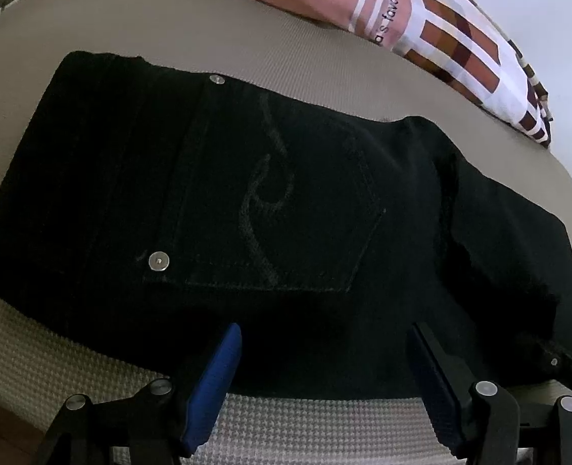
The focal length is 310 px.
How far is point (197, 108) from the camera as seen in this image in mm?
154

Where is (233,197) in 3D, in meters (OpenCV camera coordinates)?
(-0.026, -0.017, 0.152)

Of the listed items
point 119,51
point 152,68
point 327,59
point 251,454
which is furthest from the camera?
point 327,59

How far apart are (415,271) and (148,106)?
18.2cm

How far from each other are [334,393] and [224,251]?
0.09 m

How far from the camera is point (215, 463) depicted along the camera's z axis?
0.11 meters

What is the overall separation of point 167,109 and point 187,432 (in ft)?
0.48

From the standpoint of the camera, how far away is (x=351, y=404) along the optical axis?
0.14 metres

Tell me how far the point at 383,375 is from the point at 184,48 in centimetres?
30.7

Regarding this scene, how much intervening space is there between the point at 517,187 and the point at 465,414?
0.40m

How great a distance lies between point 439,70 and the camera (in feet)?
1.22

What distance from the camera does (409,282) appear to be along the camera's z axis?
17.5cm

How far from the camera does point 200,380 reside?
80mm

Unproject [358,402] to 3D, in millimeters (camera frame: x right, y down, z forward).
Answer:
(36, 89, 142)

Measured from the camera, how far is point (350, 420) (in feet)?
0.45

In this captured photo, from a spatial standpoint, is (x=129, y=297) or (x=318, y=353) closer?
(x=129, y=297)

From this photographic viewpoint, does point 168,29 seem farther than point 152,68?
Yes

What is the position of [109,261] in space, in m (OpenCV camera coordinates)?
(-0.077, 0.012, 0.120)

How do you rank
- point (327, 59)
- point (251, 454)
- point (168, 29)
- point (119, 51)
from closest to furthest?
point (251, 454) → point (119, 51) → point (168, 29) → point (327, 59)

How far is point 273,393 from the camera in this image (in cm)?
12.9

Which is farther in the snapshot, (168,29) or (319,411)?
(168,29)

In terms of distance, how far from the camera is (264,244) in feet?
0.49

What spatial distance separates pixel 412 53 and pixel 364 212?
0.33 m
